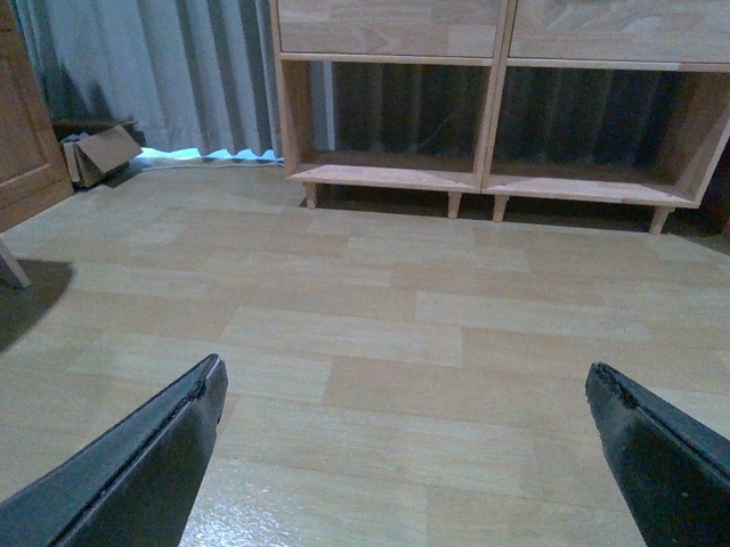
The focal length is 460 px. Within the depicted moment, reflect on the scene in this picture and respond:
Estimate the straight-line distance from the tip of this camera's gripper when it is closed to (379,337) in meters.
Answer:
0.82

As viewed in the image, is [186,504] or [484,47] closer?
[186,504]

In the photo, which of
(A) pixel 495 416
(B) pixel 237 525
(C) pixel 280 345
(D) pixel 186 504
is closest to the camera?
(D) pixel 186 504

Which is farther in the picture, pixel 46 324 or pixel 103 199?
pixel 103 199

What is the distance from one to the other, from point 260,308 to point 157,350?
0.728 feet

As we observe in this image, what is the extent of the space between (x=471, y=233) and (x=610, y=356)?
0.54 m

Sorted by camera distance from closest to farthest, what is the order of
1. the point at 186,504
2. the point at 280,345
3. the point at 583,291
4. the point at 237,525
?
the point at 186,504, the point at 237,525, the point at 280,345, the point at 583,291

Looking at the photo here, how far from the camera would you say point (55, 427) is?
0.72 m

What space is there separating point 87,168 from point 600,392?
1862 millimetres

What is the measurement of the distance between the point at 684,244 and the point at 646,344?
545 mm

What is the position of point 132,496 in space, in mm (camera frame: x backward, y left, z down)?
(-68, 35, 33)

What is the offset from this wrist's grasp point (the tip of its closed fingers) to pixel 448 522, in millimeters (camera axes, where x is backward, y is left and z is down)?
(-496, -102, 301)

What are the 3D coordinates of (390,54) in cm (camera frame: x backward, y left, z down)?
(-117.7, -6.7, -58.4)

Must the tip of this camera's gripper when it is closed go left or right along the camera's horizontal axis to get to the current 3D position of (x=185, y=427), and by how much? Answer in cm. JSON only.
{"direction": "left", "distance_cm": 4.1}

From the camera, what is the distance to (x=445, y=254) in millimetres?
1204

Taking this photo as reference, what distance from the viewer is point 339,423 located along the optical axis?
73.3cm

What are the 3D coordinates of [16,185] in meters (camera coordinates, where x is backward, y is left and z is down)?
(-1.375, 1.063, -0.286)

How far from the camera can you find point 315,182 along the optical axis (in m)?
1.48

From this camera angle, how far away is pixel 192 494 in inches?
3.43

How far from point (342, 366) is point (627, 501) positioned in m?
0.77

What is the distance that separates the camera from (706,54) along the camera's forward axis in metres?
1.08

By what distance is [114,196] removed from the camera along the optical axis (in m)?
1.52

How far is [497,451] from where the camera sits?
0.69 meters

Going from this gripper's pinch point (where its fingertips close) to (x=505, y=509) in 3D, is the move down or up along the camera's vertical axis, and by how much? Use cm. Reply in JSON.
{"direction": "down", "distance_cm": 29.2}

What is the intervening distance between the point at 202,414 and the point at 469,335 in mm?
876

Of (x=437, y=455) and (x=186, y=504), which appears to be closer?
(x=186, y=504)

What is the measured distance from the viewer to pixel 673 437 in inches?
2.99
